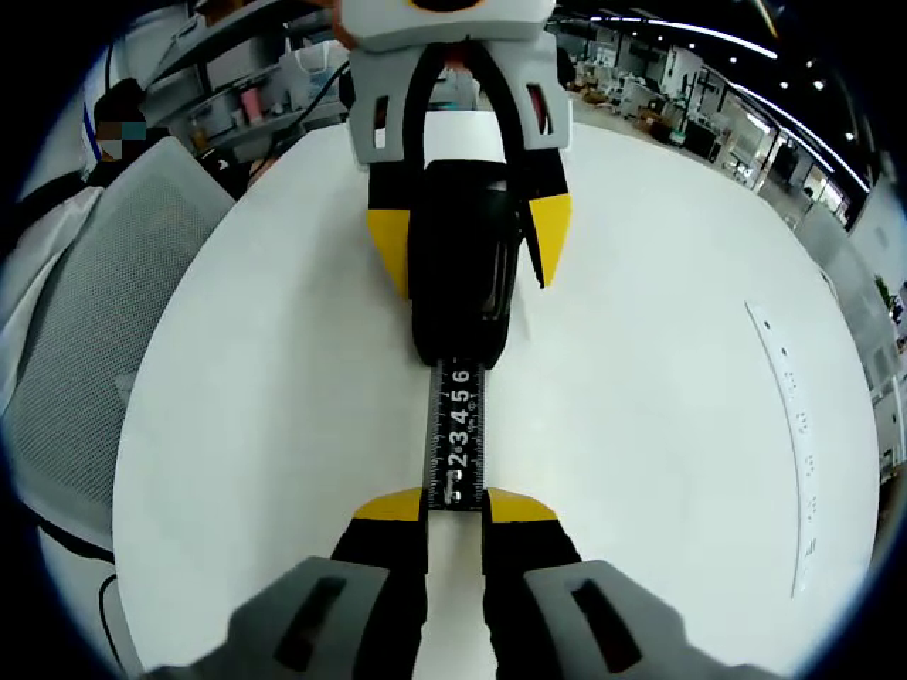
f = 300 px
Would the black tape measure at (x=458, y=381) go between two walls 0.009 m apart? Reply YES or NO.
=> NO.
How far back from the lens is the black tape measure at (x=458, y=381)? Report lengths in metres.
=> 0.136
